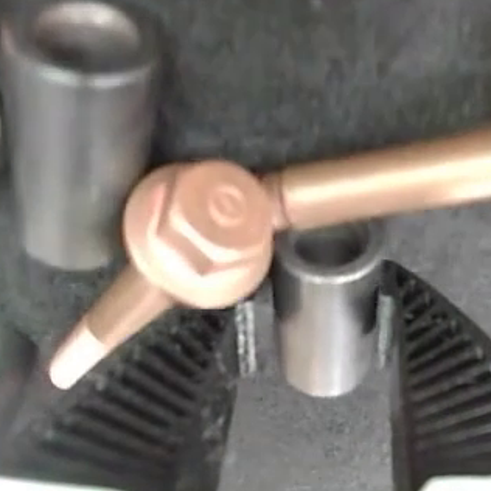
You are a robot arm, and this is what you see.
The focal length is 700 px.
Width-wise, the short grey sleeve comes in at 2 cm.
